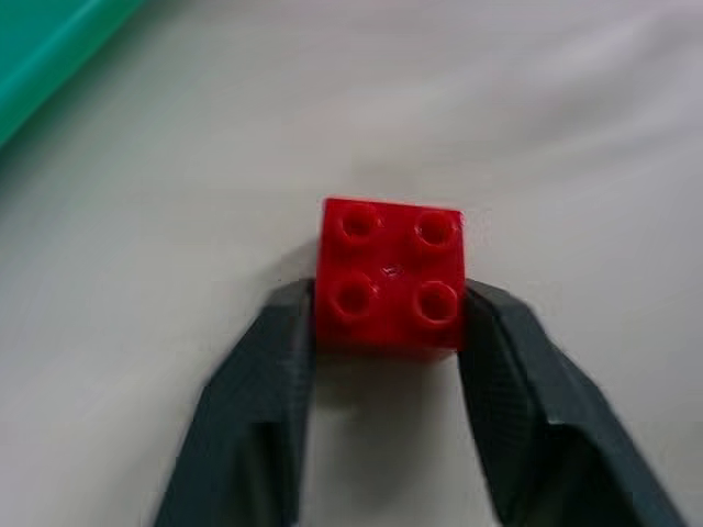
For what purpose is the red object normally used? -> Building toy constructions
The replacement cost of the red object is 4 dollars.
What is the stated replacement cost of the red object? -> 4 dollars
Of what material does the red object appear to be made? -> Hard, glossy plastic
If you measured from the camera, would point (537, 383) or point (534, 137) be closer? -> Point (537, 383) is closer.
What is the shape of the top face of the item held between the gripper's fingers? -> The top face is roughly square.
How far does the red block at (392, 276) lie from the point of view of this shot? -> 95 mm, roughly.
